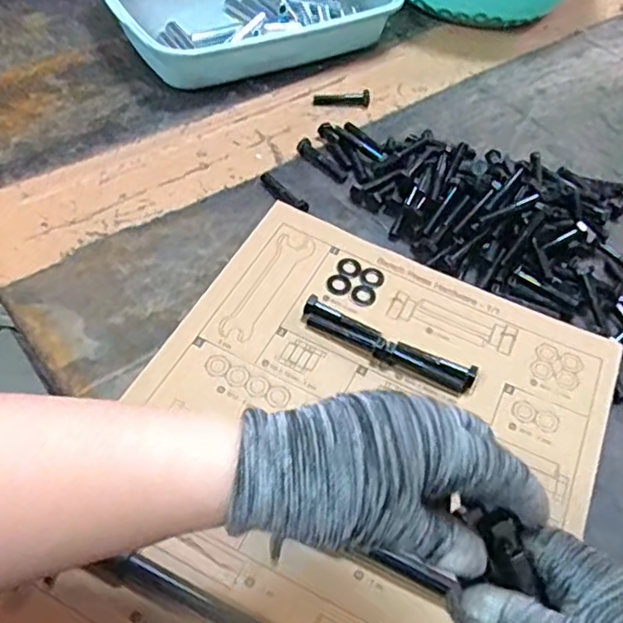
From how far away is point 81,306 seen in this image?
1.623 feet

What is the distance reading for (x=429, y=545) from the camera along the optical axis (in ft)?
0.842

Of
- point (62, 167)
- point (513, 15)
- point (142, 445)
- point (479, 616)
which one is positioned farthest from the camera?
point (513, 15)

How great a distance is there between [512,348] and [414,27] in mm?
509

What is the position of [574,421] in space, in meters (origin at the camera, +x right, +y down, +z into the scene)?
(0.184, 0.077, 0.439)

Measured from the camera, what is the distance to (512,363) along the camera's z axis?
0.468 metres

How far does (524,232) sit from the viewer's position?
53.4 cm

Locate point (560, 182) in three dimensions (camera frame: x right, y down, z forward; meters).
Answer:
(0.224, -0.116, 0.565)

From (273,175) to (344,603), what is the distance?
1.292 feet

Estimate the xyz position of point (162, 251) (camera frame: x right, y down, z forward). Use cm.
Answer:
(-12.7, -5.1, 53.6)

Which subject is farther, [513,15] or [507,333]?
[513,15]

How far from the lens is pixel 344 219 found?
22.83 inches

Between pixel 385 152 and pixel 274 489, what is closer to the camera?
pixel 274 489

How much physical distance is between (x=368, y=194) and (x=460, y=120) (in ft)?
0.566

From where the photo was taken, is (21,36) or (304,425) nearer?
(304,425)

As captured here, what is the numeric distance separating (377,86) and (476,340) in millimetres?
365

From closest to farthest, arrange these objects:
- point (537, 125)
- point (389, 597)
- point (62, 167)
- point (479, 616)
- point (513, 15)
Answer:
point (479, 616) < point (389, 597) < point (62, 167) < point (537, 125) < point (513, 15)

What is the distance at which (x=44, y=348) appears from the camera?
47.4cm

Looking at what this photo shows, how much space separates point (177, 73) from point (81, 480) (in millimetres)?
540

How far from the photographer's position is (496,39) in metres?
0.799

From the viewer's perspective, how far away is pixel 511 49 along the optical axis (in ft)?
2.580

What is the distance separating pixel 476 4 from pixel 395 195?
372 millimetres

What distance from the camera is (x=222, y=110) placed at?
66.6cm
